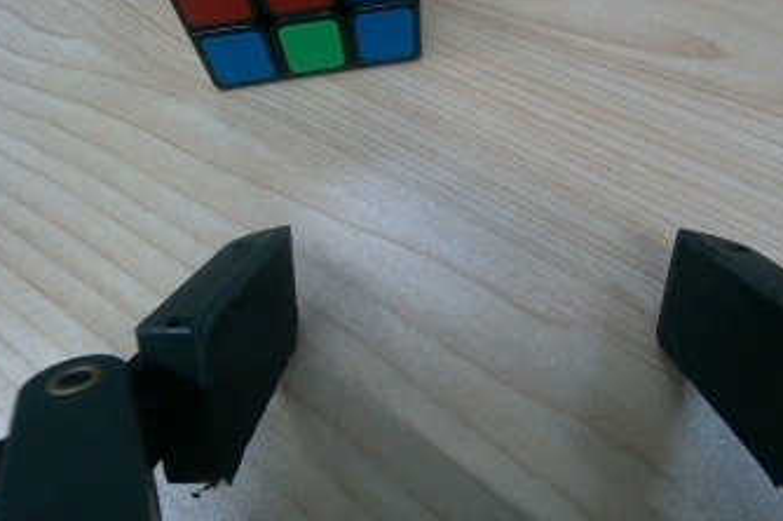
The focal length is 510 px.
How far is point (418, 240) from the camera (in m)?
0.113
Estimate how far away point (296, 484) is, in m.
0.089
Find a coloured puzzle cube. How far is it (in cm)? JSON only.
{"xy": [284, 17], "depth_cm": 11.9}
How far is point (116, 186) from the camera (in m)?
0.120
